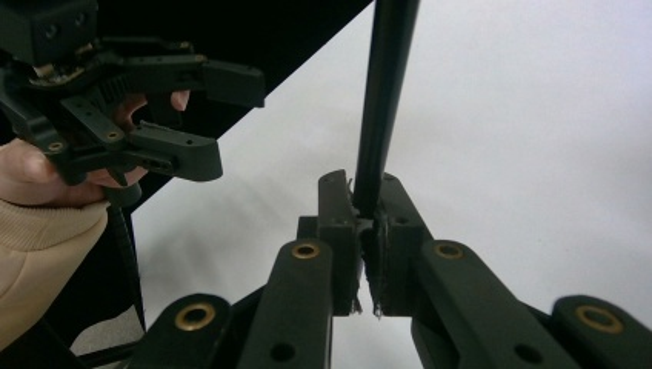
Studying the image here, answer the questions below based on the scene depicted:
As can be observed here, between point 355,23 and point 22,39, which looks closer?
point 22,39

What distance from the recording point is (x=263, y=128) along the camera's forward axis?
1.385 ft

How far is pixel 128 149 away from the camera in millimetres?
162

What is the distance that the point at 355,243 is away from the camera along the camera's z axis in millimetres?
82

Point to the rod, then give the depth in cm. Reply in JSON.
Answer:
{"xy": [385, 93], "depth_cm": 6.8}

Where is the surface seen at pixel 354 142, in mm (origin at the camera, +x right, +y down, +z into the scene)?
(27, -39, 309)

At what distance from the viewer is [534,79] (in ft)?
0.80

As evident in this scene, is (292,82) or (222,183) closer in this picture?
(222,183)

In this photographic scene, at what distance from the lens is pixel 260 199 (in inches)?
12.87

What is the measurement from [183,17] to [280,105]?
59.8 centimetres

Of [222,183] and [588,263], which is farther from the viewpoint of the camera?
[222,183]

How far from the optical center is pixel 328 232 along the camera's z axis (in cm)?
7.9

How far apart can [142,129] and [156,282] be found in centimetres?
21.2

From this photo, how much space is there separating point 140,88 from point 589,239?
10.35 inches

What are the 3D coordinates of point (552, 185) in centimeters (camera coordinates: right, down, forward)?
(12.6, 0.1, 18.5)

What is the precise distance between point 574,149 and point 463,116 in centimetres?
8.2

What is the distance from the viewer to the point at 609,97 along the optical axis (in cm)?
20.1

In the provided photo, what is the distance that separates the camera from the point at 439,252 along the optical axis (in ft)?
0.24
